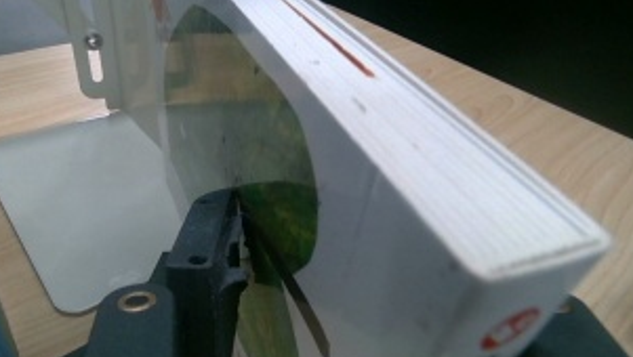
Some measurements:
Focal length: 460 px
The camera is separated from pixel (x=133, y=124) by 10 inches.
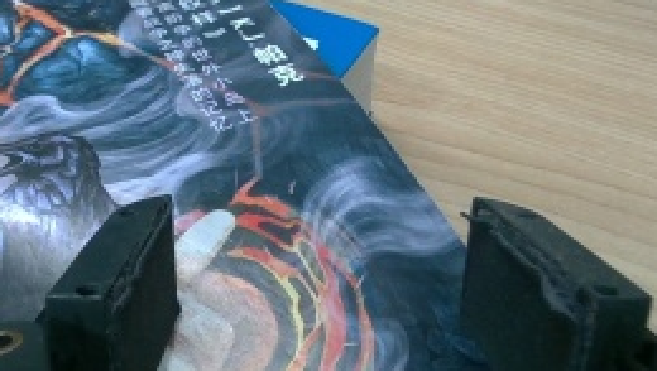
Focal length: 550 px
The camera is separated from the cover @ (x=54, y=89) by 5 inches.
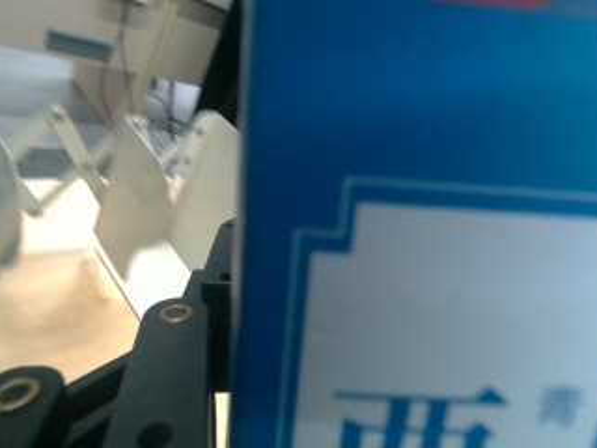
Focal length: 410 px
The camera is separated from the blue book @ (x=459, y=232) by 2 inches.
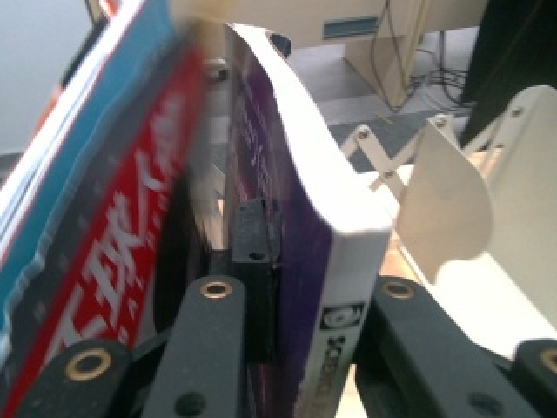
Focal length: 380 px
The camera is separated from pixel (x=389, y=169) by 14 inches.
